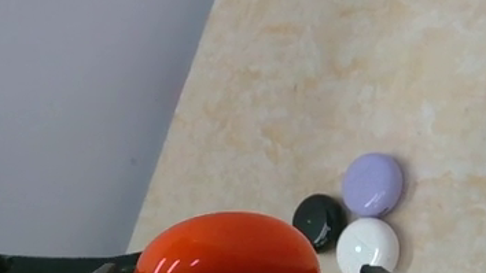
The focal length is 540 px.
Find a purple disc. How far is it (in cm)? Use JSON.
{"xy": [374, 177], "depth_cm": 39.2}
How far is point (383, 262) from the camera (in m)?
0.373
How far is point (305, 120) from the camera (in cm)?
49.5
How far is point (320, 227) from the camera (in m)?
0.421
